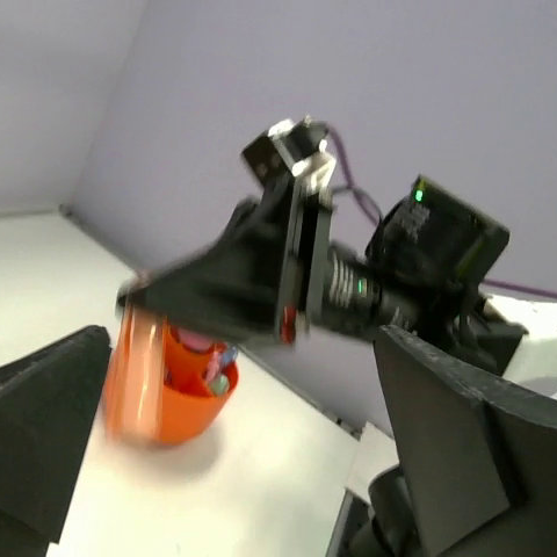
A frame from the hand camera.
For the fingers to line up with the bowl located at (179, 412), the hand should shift 79 millimetres left.
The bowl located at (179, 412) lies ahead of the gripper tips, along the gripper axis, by 120 millimetres.
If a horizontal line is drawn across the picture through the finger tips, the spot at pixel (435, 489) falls below it.
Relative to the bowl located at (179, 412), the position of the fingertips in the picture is higher.
